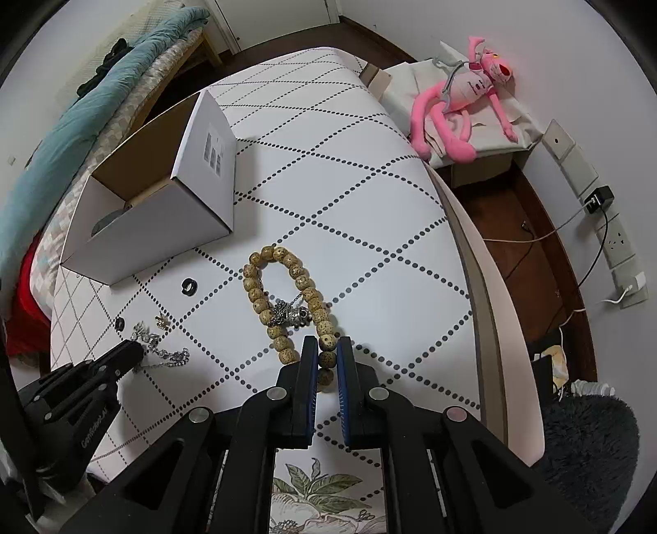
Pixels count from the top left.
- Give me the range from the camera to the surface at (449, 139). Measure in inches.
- 16.1 in
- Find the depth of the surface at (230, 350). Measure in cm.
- 15.2 cm
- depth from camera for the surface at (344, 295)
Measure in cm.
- 14.8 cm
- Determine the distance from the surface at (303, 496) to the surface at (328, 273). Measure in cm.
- 14.5 cm
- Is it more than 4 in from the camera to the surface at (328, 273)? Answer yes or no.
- Yes
